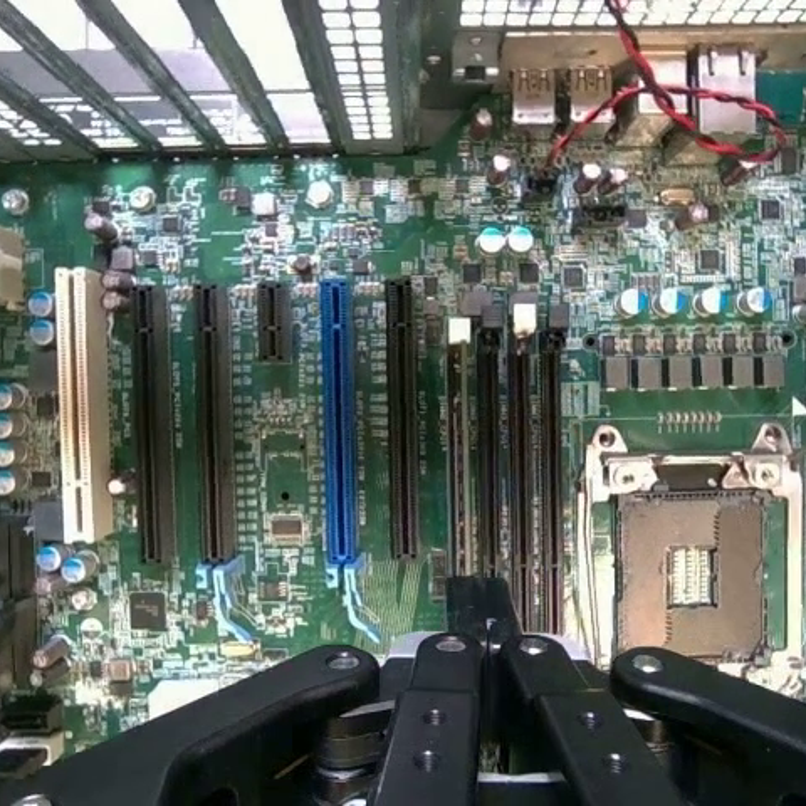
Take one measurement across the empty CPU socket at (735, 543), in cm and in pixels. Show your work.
Actual size ≈ 6.5 cm
Endpoints: (613, 545), (803, 543)
Size in pixels = √((803 - 613)² + (545 - 543)²) = 190 px
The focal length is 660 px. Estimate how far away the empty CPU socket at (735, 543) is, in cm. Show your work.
Depth = focal length × actual size / size in pixels = 660 × 6.5 / 190 = 22.6 cm
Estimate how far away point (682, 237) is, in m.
0.219
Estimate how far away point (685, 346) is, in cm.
22.0
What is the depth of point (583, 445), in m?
0.220
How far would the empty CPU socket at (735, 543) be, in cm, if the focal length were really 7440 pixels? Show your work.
Depth = focal length × actual size / size in pixels = 7440 × 6.5 / 190 = 254.5 cm
